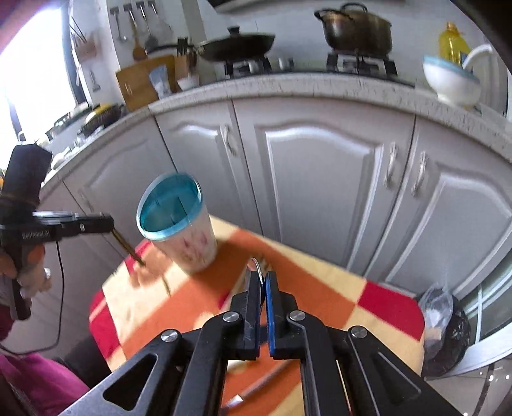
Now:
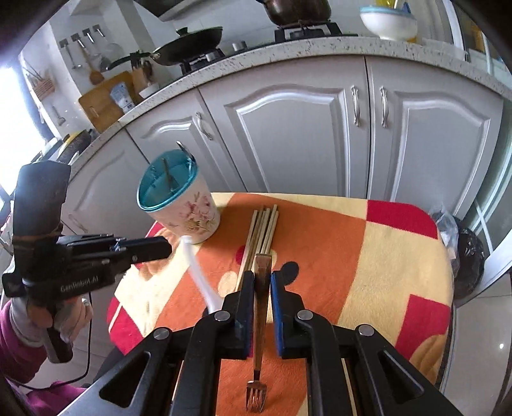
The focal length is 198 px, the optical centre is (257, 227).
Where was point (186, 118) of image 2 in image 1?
[214, 125]
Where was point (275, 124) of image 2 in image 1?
[302, 160]
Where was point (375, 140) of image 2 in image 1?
[399, 205]
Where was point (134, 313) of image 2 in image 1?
[116, 314]
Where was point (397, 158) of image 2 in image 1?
[416, 229]
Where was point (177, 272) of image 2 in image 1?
[162, 293]
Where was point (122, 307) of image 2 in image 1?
[106, 304]
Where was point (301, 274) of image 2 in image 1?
hidden
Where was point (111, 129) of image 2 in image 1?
[139, 114]
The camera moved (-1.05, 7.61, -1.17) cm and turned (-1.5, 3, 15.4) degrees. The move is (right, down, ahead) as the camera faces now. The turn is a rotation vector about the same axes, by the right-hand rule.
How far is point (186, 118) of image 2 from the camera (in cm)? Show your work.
Match in image 1: (214, 125)
Lens distortion: too large to triangulate
Depth ~ 53.7 cm
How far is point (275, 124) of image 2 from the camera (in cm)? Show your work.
Match in image 1: (302, 160)
Lens distortion: too large to triangulate
Depth ~ 48.4 cm
